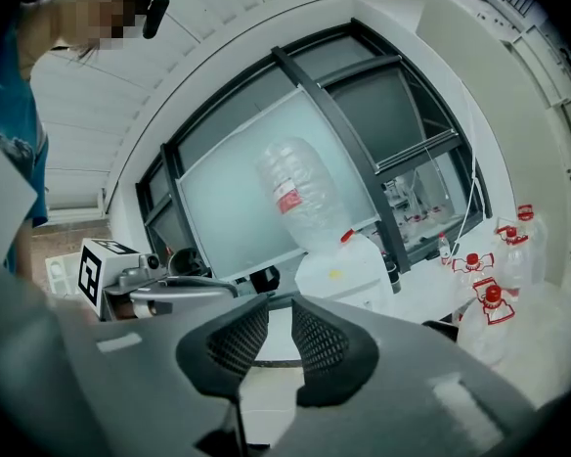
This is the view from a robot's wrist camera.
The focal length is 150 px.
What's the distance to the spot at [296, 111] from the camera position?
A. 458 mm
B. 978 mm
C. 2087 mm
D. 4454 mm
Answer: B
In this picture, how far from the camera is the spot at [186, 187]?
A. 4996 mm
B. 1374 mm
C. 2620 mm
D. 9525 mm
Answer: B
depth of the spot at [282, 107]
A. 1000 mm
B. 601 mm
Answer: A
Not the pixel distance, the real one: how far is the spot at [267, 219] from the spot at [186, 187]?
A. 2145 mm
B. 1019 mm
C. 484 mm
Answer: B
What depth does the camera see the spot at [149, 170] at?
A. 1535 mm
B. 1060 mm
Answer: A
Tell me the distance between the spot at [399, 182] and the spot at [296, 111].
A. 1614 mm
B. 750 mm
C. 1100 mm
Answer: C
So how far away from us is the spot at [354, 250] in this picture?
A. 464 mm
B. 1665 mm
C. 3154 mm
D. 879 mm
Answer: A
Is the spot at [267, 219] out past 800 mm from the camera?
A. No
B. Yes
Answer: B
